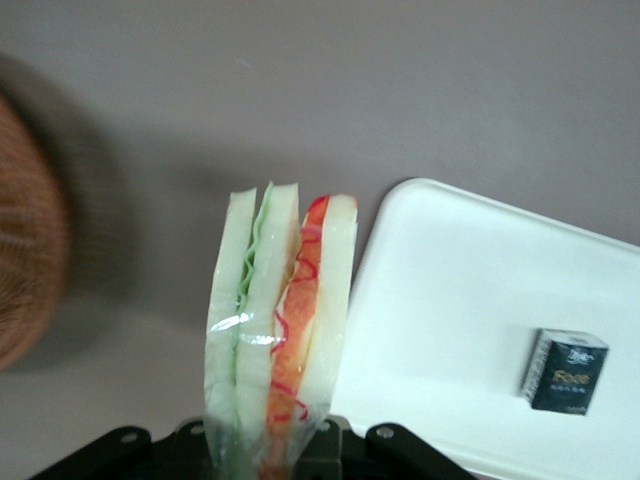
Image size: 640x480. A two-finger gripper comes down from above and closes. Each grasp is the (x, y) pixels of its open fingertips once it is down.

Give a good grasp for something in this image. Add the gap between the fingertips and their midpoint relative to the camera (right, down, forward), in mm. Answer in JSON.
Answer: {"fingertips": [[513, 355], [600, 381]], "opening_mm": 89, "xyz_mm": [219, 115, 359]}

